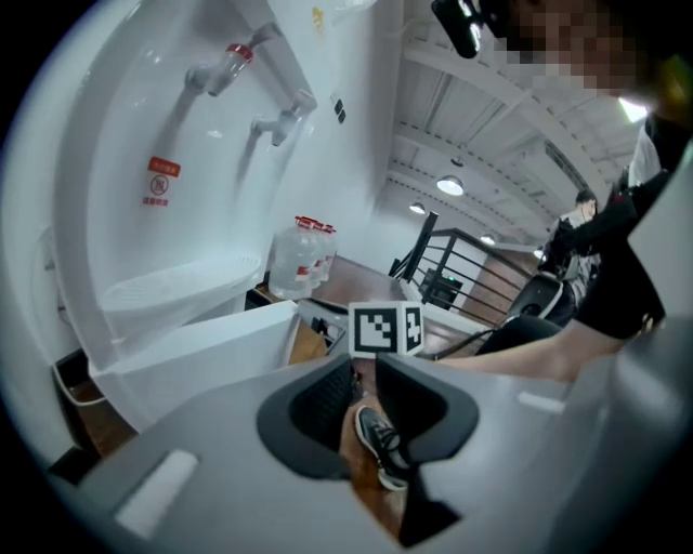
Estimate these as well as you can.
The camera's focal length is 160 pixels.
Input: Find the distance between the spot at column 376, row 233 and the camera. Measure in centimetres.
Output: Its depth is about 536.3 centimetres.
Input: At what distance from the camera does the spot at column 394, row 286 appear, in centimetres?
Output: Roughly 236.4 centimetres.
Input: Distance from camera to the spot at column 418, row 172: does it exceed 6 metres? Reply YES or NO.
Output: NO
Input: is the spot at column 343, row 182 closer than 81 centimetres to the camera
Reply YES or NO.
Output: NO
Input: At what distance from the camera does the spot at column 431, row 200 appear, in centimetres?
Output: Somewhere near 505.0 centimetres.
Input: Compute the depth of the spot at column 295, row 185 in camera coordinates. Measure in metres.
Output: Roughly 0.917 metres from the viewpoint.
